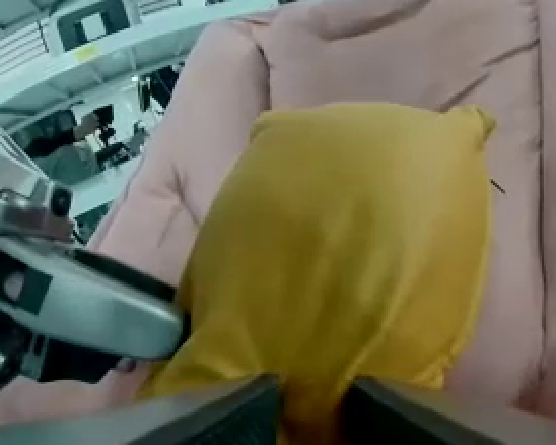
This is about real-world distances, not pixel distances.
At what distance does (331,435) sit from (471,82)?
32.7 cm

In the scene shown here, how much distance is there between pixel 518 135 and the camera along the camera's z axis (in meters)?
0.235

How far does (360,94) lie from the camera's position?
339 mm

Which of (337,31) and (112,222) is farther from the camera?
(112,222)

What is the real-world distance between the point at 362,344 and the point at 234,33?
513mm

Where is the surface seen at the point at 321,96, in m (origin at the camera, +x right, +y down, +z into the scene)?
(0.054, -0.162, 0.373)

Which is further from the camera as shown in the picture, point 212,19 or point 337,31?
point 212,19

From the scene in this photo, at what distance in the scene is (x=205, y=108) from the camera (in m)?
0.426

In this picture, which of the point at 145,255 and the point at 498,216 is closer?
the point at 498,216

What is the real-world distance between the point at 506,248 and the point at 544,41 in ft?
0.681

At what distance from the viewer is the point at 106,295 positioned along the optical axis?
12.2 cm

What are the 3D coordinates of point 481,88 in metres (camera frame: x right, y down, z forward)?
(0.203, -0.138, 0.256)

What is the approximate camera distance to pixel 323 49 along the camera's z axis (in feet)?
1.179

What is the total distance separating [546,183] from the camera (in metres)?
0.206

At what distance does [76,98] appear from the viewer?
124.6cm

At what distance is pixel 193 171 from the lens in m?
0.413

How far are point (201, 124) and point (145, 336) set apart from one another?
0.352 meters

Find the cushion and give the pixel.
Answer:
(352, 246)
